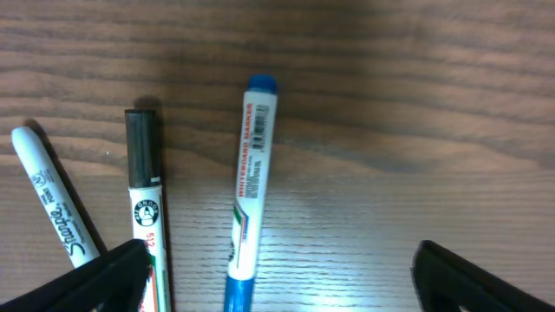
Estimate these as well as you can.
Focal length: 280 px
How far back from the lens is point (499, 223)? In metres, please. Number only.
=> 0.152
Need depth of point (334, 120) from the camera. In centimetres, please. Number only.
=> 14.7
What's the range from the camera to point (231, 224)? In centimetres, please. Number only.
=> 15.2
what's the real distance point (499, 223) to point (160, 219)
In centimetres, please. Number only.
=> 18.1
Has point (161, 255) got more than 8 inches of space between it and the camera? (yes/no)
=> no
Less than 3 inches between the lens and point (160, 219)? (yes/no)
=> no
